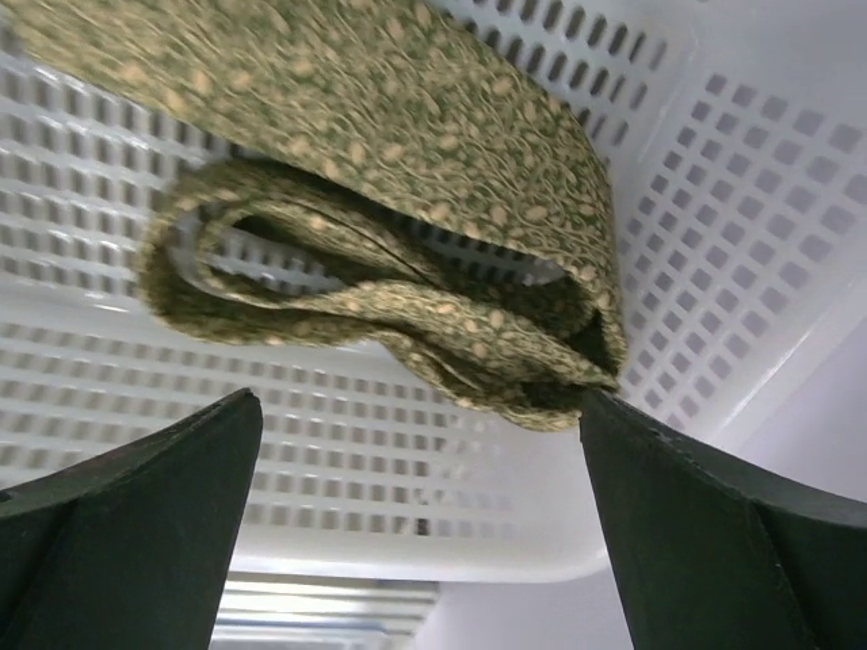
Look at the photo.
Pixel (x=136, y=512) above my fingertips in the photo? no
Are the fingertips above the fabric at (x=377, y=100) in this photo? no
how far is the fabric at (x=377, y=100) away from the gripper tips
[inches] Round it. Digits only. 4
